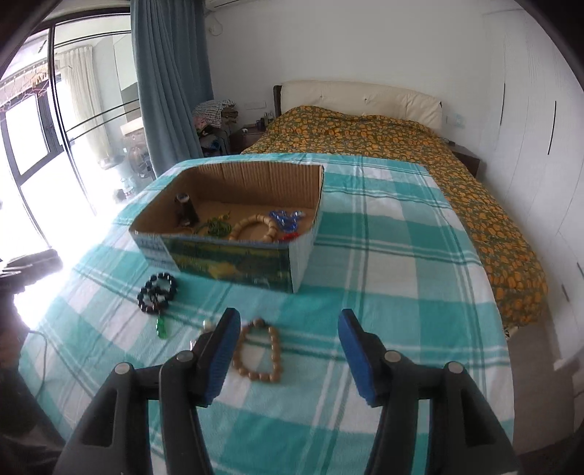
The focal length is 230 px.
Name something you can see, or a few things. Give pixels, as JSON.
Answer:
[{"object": "tan bead bracelet", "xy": [260, 351]}]

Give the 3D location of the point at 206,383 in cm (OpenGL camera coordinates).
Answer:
(-2.8, -4.5, -6.5)

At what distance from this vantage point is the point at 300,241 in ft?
0.781

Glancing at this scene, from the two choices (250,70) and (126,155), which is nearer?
(250,70)

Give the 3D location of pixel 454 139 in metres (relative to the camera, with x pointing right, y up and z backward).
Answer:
(1.876, 1.276, -1.756)

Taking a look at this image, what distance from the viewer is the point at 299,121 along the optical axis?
5.807 ft

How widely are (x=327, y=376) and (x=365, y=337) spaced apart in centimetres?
14.9

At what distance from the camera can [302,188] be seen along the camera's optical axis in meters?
0.391

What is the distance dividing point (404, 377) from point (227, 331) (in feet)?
0.252

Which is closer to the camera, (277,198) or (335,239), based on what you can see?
(335,239)

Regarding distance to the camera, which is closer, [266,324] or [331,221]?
[266,324]

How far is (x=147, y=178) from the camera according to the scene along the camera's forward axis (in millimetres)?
2099

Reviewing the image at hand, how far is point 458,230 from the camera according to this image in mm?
339

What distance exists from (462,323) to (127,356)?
44.9cm

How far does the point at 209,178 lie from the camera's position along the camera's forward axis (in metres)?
0.420

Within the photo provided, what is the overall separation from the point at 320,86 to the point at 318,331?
2278 millimetres

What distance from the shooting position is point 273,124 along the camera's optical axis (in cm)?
190.1

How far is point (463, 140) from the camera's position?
5.617ft
